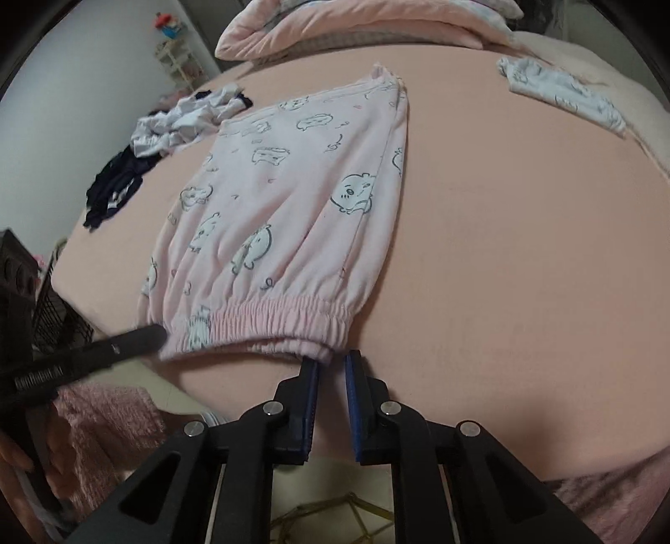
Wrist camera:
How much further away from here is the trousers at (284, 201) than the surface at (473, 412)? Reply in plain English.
The additional distance from the camera to the trousers at (284, 201), beyond the surface at (473, 412), is 3.2 inches.
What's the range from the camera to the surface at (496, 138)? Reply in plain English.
The range from the camera to the surface at (496, 138) is 7.1 inches.
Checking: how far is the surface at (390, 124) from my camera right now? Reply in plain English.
The surface at (390, 124) is at a depth of 8.1 inches.
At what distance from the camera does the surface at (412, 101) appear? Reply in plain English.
The surface at (412, 101) lies at roughly 9.5 inches from the camera.
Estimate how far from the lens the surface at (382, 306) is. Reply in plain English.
The estimated depth of the surface at (382, 306) from the camera is 5.3 inches.
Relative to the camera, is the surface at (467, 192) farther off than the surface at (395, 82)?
no
